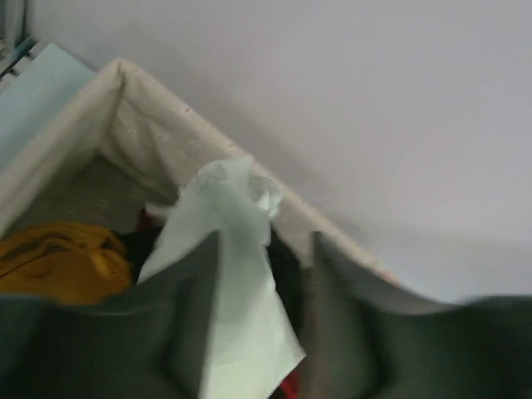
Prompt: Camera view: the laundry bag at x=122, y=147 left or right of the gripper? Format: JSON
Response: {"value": "left"}

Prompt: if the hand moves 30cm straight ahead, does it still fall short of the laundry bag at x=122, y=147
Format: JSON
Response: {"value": false}

